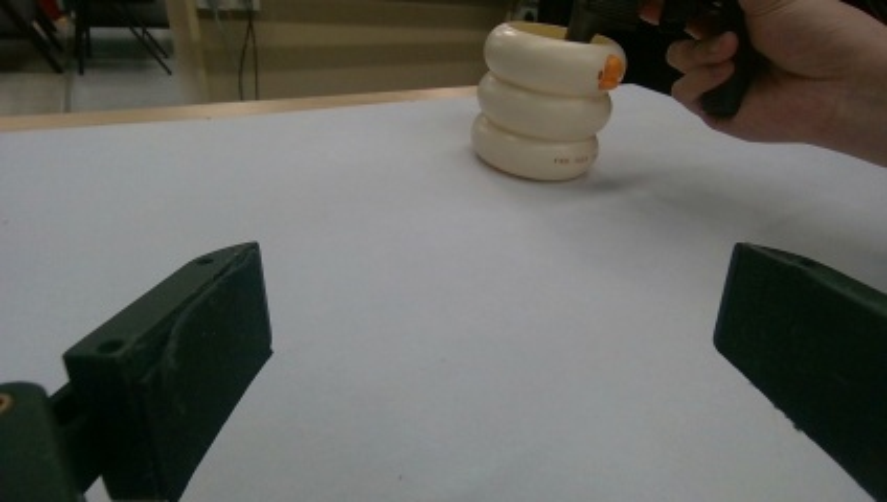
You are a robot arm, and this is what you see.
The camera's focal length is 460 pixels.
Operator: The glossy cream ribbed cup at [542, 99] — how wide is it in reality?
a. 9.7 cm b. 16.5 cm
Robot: a
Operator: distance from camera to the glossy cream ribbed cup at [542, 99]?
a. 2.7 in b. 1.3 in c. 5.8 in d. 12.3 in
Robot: d
